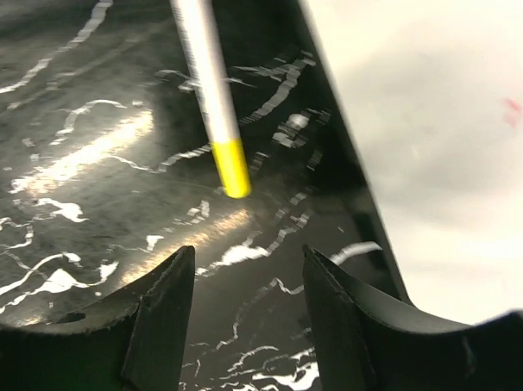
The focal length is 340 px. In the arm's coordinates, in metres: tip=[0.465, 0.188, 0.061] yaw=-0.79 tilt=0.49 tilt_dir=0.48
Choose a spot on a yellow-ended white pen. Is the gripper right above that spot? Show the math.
Yellow-ended white pen: pixel (193, 15)
Spot straight below the gripper: (234, 211)
Gap right in the image ≈ -0.016 m
Gap up in the image ≈ 0.098 m
Image right, in the arm's axes = (cos(yaw), sin(yaw)) = (cos(-0.79), sin(-0.79)) = (0.704, -0.710)
Image up, in the arm's axes = (-sin(yaw), cos(yaw)) = (0.710, 0.704)
Move = gap right · image right + gap up · image up = -0.016 · (0.704, -0.710) + 0.098 · (0.710, 0.704) = (0.058, 0.080) m
Goal = tip + move = (0.465, 0.188) + (0.058, 0.080) = (0.523, 0.268) m
Distance to move = √(0.058² + 0.080²) = 0.099 m
Lined up (within 0.02 m)? 0.099 ≥ 0.02, so no
